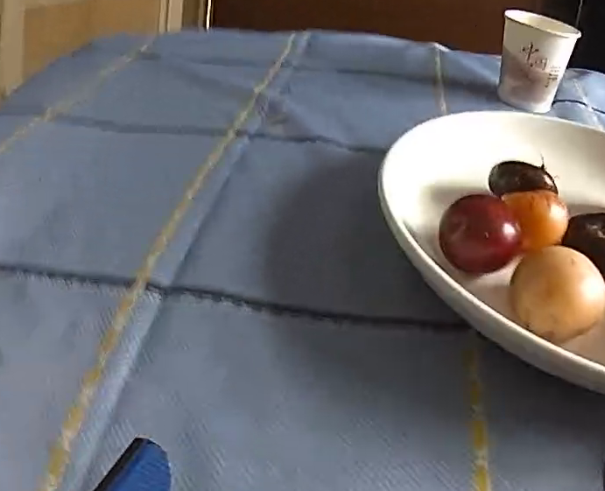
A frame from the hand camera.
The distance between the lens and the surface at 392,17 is 1.197 meters.
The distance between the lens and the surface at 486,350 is 0.225 meters.
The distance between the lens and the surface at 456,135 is 0.335 meters.
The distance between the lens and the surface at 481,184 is 0.329 meters.
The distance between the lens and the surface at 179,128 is 0.393 meters.
